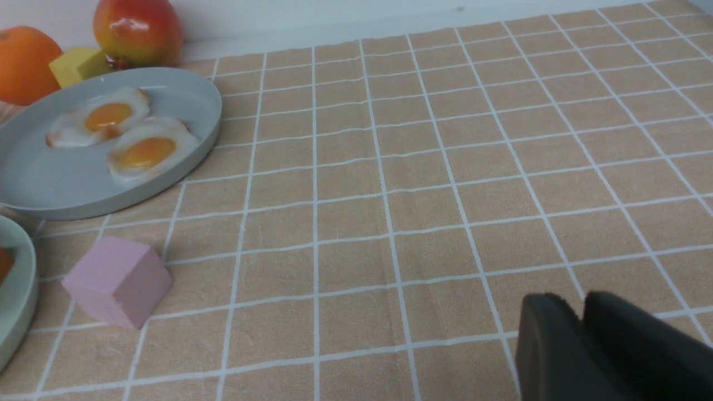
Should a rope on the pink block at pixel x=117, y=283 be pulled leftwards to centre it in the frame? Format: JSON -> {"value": "no"}
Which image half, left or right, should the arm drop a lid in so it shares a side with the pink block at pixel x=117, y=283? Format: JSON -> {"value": "left"}
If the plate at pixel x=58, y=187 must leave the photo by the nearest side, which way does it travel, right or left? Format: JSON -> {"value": "left"}
